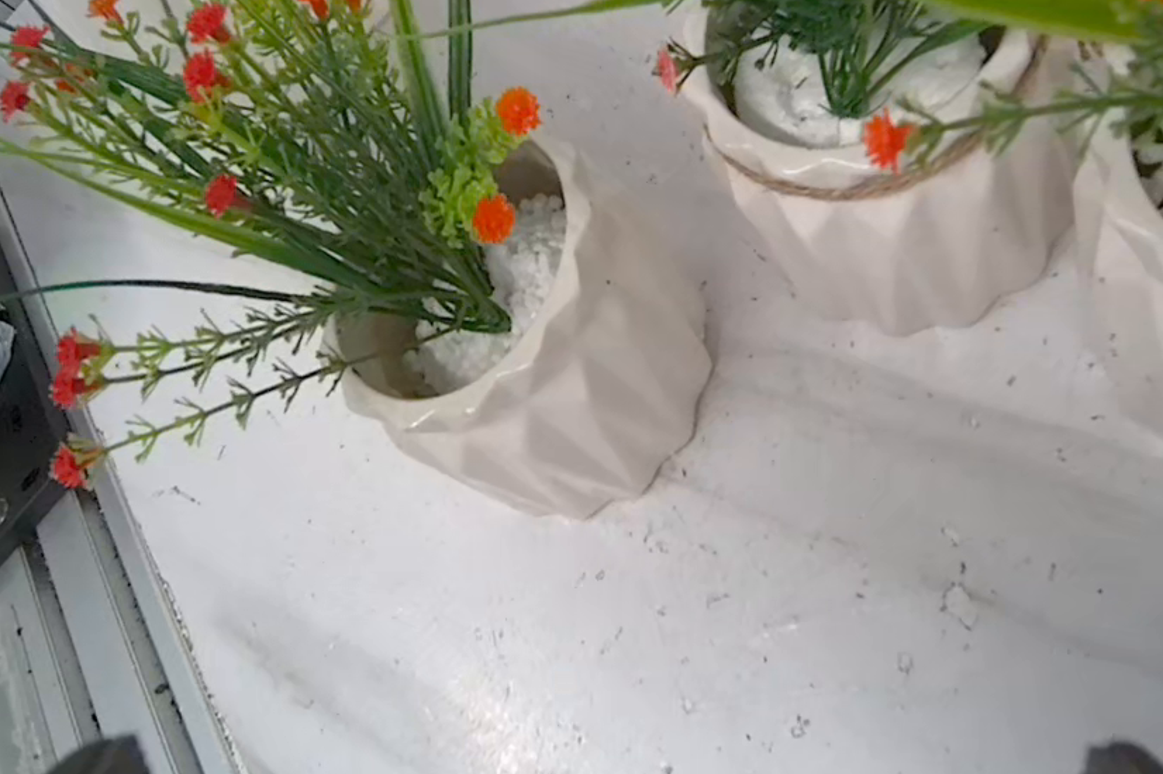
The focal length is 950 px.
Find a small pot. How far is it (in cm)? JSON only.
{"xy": [565, 427], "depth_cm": 23.7}
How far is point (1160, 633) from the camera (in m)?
0.208
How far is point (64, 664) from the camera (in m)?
0.351
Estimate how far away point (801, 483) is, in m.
0.257
